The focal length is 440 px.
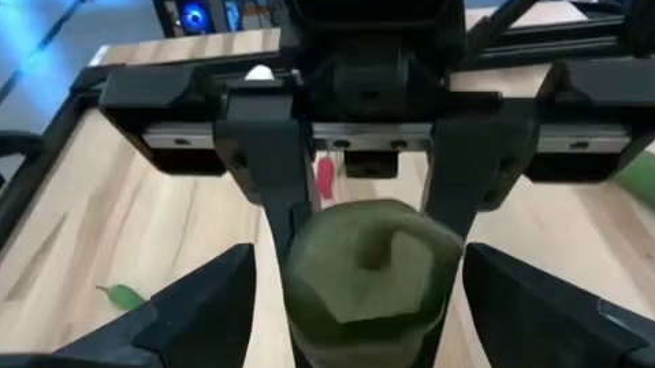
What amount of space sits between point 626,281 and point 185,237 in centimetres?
36.6

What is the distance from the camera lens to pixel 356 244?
9.6 cm

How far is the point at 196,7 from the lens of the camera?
2.06 m

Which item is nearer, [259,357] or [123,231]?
[259,357]

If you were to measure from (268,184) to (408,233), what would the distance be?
0.181 feet

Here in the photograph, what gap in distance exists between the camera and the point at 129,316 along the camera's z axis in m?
0.07

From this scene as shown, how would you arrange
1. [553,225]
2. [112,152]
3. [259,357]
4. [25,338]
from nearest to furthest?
[259,357] → [25,338] → [553,225] → [112,152]

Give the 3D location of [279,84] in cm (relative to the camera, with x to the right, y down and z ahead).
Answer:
(-1.5, -3.2, 14.2)

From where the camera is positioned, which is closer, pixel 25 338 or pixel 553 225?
pixel 25 338

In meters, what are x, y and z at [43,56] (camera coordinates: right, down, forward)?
(-1.709, -0.763, 2.613)

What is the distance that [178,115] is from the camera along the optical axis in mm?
148

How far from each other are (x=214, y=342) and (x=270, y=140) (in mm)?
70

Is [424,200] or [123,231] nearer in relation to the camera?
[424,200]

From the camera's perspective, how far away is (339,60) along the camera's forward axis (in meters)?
0.14

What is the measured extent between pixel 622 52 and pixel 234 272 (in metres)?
0.66

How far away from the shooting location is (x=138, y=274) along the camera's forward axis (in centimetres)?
37.6

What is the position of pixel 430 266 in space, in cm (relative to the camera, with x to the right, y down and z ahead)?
(2.2, 1.8, 9.7)

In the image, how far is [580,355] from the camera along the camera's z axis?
0.07 m

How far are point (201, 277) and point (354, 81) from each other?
7.8cm

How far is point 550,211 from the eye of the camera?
39.7 centimetres

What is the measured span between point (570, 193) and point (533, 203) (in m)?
0.04

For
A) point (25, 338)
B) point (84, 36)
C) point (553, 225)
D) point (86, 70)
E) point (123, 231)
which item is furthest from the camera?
point (84, 36)

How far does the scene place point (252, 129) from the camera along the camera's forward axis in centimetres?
13.3
